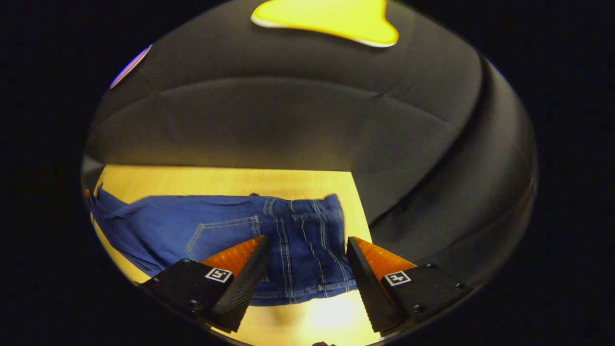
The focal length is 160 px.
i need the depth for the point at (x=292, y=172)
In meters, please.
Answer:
0.317 m
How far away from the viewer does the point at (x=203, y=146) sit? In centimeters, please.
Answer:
23.6 cm
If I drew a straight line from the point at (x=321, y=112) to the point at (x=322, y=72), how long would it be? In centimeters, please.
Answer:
6.8 cm
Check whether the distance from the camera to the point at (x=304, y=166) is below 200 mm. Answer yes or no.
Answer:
no
